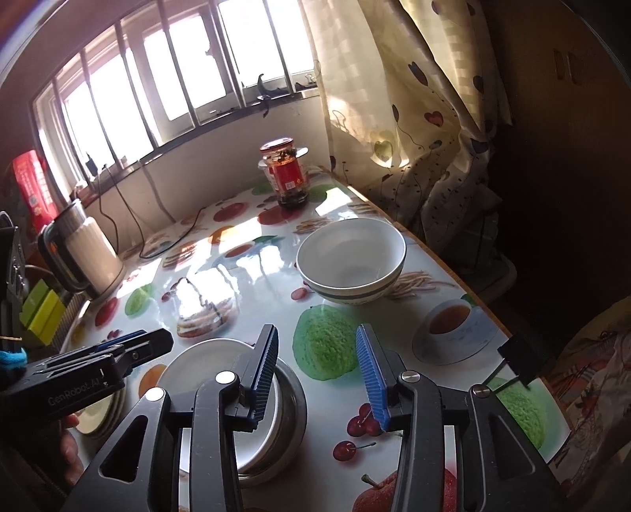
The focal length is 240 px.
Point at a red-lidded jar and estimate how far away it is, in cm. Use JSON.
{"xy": [279, 153], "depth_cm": 39.9}
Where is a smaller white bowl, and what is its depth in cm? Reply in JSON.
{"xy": [351, 260], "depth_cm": 27.8}
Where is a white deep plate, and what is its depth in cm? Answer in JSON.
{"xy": [198, 365], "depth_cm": 17.0}
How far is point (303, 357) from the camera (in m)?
0.229
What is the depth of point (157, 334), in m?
0.149
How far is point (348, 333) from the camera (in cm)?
23.7
